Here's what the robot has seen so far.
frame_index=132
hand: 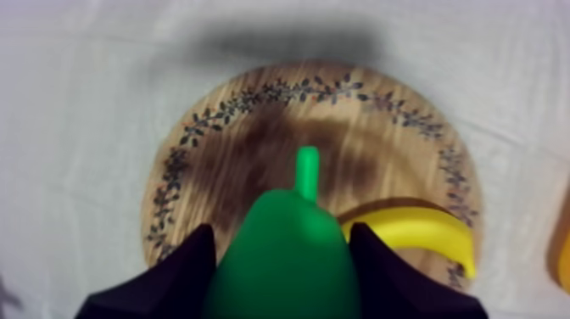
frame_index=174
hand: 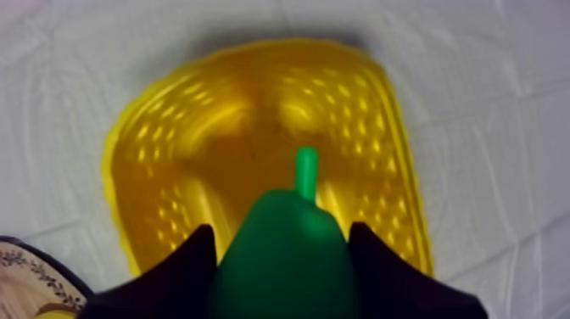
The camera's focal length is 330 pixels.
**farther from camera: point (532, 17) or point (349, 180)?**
point (532, 17)

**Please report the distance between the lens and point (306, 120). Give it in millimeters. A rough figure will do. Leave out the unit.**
285

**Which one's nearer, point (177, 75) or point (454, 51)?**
point (177, 75)

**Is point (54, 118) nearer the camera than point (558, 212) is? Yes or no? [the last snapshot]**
yes

